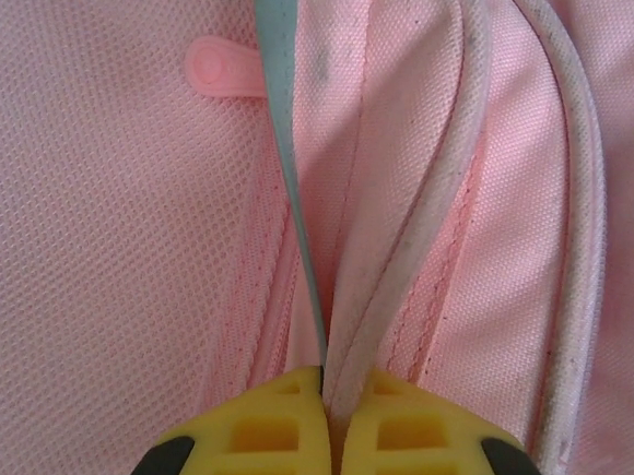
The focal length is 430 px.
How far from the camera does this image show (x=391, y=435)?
0.07 m

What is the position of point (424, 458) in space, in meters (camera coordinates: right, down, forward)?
(0.015, 0.030, 0.059)

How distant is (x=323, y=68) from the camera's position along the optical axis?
0.10 m

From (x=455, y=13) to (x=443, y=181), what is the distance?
3.5 centimetres

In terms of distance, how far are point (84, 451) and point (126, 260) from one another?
0.04 meters

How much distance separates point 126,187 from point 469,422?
0.09 m

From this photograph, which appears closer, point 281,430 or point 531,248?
point 281,430

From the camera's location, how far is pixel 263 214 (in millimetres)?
106

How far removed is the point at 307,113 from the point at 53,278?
73mm

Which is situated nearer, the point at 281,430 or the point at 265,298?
the point at 281,430

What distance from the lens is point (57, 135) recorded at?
0.11m

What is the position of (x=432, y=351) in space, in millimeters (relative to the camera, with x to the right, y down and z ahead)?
(26, 26, 97)

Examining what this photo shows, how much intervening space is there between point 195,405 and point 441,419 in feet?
0.20

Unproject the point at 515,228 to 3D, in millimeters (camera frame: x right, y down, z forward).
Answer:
(48, -2, 103)

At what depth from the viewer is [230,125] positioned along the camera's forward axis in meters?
0.11

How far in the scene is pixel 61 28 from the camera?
112 millimetres

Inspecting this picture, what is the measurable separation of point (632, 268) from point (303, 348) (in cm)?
8.9

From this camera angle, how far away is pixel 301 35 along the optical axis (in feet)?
0.32

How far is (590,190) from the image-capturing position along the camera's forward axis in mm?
105

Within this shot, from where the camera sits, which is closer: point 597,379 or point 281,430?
point 281,430

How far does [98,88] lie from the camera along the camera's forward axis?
0.11 meters
